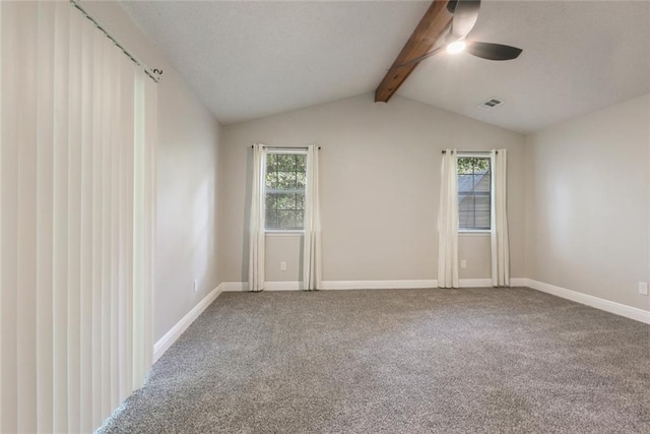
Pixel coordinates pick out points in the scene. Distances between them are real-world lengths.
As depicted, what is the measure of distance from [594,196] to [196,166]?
4.47 m

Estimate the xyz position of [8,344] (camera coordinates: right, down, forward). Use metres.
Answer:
(-1.05, 0.42, 0.94)

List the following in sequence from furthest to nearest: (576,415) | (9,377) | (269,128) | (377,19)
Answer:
(269,128) → (377,19) → (576,415) → (9,377)

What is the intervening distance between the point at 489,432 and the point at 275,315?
6.71 ft

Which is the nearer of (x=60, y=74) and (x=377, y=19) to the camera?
(x=60, y=74)

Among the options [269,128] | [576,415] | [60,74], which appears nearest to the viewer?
[60,74]

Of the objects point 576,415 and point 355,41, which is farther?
point 355,41

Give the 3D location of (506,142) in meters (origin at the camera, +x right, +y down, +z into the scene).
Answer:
(2.70, -1.10, 4.21)

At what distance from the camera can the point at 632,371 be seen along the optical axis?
1881 mm

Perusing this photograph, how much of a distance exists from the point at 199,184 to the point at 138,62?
4.84ft

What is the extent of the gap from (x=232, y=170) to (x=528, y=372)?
3.72 meters

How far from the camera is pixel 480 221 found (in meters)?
4.23

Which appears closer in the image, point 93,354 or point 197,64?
point 93,354

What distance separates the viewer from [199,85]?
2701 millimetres

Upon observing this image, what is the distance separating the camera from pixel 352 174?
4.04 metres

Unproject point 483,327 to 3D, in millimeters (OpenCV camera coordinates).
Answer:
(1482, 1032, 2639)

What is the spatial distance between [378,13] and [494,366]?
109 inches

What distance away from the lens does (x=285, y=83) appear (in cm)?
309

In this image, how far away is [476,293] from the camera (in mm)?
3797

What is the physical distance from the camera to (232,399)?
5.15ft

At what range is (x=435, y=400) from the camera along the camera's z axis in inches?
61.8

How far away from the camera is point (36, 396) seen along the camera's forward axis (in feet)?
3.37

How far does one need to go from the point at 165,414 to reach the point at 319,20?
2.75 meters
